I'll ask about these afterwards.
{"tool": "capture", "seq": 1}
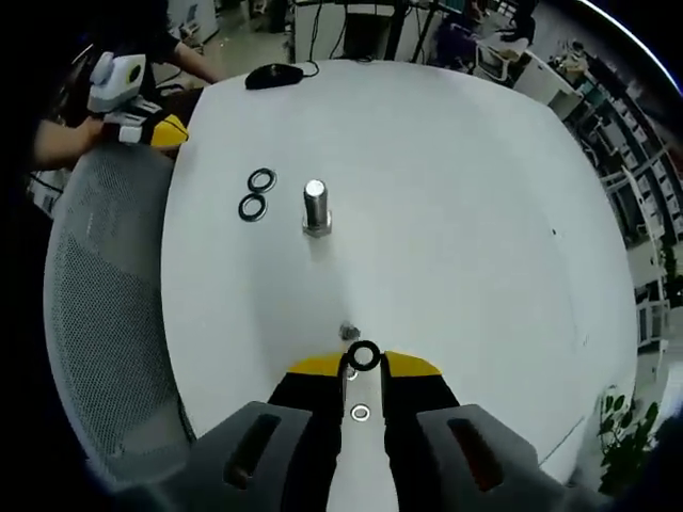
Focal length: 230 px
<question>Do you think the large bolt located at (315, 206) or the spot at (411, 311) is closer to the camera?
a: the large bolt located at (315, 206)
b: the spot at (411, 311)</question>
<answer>a: the large bolt located at (315, 206)</answer>
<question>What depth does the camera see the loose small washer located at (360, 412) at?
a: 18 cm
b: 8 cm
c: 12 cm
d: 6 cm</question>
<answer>a: 18 cm</answer>
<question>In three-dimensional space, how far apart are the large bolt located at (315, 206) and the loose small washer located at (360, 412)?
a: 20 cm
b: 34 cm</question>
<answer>a: 20 cm</answer>
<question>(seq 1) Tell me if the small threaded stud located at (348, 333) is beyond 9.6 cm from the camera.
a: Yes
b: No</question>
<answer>a: Yes</answer>
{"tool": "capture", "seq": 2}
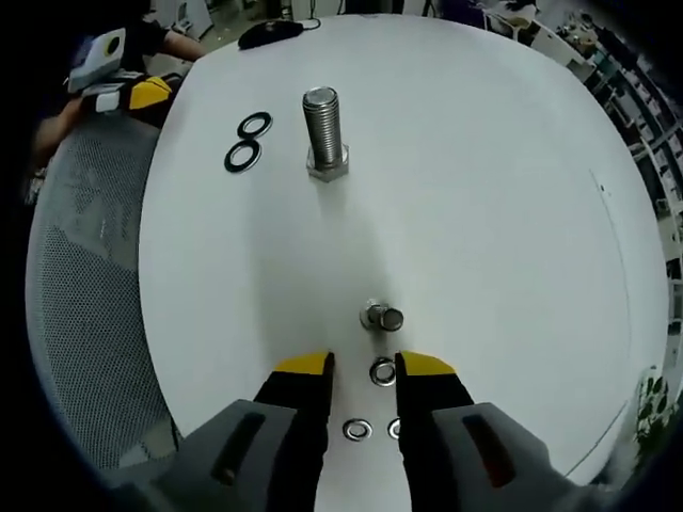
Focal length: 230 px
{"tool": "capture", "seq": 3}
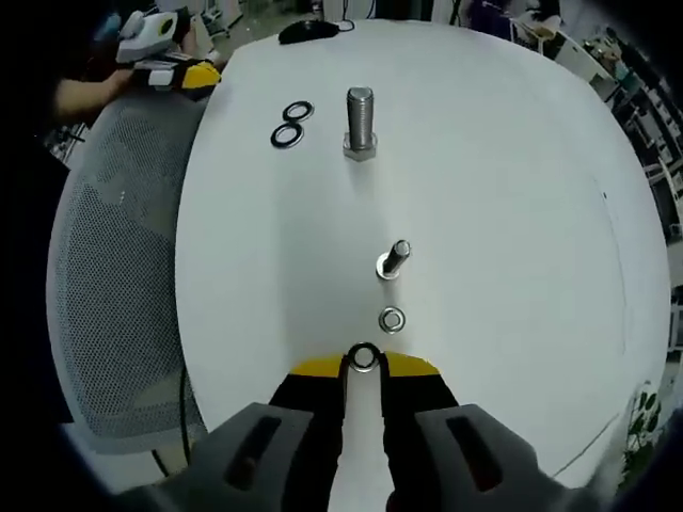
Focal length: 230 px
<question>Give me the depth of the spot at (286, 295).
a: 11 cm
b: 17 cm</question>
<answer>b: 17 cm</answer>
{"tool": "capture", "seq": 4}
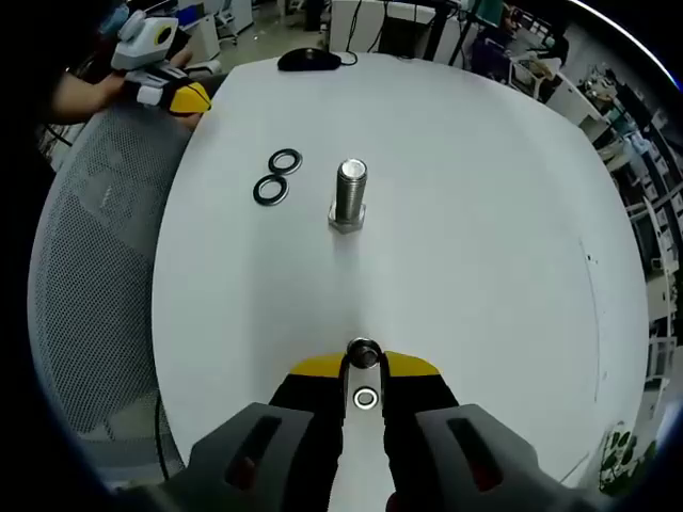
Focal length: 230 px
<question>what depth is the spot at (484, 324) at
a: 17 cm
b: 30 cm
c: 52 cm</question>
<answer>a: 17 cm</answer>
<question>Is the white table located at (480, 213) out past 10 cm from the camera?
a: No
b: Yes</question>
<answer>b: Yes</answer>
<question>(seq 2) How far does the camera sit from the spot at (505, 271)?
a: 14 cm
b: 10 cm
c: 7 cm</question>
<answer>a: 14 cm</answer>
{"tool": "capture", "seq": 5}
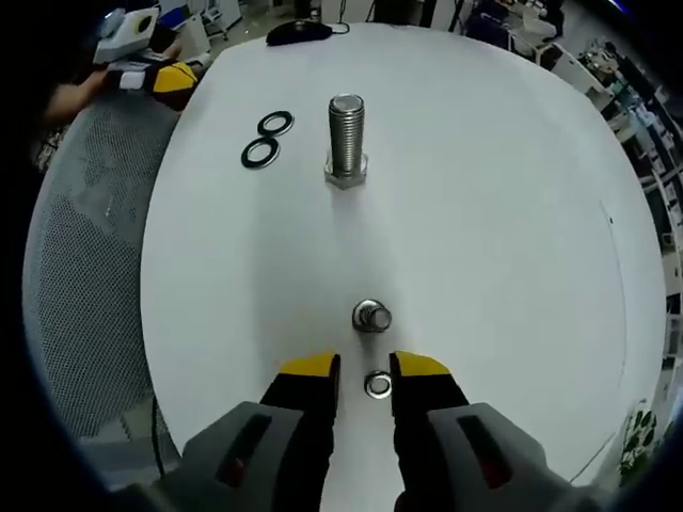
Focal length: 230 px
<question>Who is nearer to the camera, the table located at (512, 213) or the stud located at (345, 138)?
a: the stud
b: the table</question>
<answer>a: the stud</answer>
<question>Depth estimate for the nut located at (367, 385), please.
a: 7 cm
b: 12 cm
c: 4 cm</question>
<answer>b: 12 cm</answer>
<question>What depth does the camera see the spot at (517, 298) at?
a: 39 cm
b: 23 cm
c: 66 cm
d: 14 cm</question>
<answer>d: 14 cm</answer>
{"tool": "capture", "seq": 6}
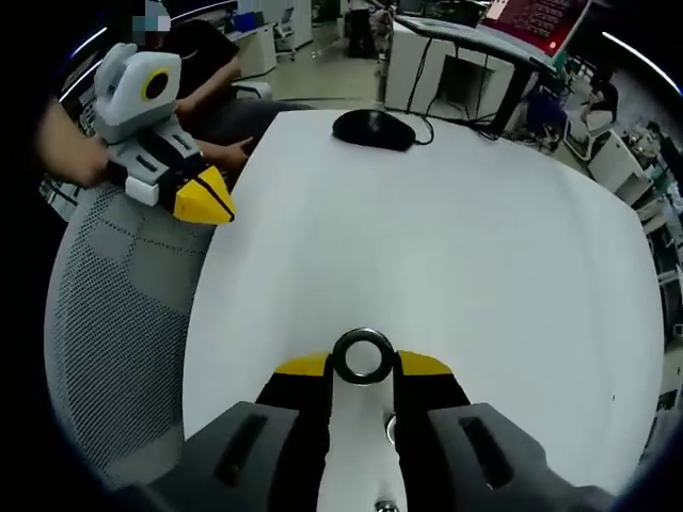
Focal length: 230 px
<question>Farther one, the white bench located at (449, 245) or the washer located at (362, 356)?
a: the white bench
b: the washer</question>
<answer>a: the white bench</answer>
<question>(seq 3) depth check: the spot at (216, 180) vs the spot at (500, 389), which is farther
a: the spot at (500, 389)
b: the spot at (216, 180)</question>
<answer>b: the spot at (216, 180)</answer>
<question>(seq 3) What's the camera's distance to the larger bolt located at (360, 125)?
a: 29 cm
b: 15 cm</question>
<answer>b: 15 cm</answer>
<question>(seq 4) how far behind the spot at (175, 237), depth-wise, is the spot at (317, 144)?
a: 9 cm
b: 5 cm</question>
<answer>b: 5 cm</answer>
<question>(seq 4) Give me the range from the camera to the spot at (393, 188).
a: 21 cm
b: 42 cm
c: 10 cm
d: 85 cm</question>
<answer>a: 21 cm</answer>
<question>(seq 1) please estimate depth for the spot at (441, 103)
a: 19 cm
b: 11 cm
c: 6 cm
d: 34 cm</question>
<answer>d: 34 cm</answer>
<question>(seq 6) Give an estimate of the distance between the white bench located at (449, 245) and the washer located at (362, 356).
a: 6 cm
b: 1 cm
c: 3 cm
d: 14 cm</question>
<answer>d: 14 cm</answer>
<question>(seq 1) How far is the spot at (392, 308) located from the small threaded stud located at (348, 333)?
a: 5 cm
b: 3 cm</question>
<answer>a: 5 cm</answer>
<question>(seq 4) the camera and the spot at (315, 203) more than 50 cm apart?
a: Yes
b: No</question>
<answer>b: No</answer>
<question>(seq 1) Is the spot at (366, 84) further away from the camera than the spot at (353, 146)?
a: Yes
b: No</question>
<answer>a: Yes</answer>
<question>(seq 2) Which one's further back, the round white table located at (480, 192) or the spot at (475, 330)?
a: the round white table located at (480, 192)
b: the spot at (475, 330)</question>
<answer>a: the round white table located at (480, 192)</answer>
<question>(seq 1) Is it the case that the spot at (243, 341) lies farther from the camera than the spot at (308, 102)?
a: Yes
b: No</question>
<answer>b: No</answer>
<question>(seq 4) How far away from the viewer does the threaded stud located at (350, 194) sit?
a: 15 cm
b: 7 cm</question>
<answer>a: 15 cm</answer>
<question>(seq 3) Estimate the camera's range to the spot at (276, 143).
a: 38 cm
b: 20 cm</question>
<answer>b: 20 cm</answer>
